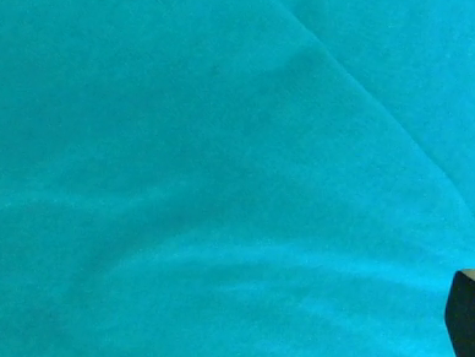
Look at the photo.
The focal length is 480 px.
Is the gripper going to be short of the cloth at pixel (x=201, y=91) even after moving 0.1 meters in the direction it points?
Options: No | Yes
No
Estimate the left/right move needed to align the gripper with the cloth.
Left by 0.002 meters
From the end effector's own viewpoint, up or down to point at the cloth?
Options: up | down
up
